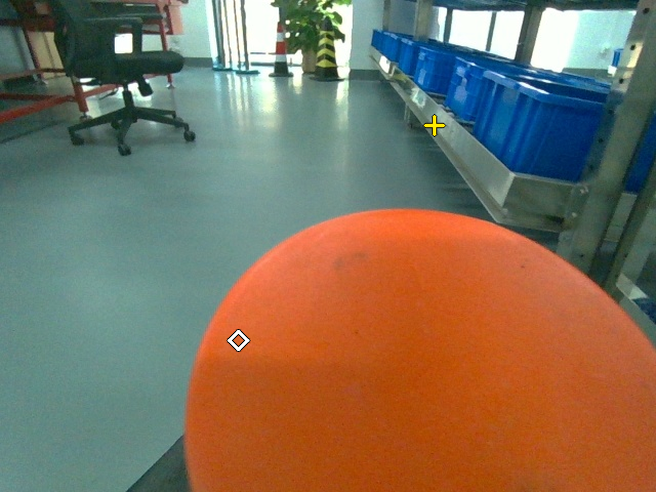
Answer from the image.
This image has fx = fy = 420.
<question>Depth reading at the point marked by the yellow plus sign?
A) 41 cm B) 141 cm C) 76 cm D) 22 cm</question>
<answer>B) 141 cm</answer>
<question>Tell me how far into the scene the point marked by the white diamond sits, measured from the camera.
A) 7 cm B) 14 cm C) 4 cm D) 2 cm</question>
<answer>A) 7 cm</answer>
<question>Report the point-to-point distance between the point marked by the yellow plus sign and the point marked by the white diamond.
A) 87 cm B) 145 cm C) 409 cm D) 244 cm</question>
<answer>B) 145 cm</answer>
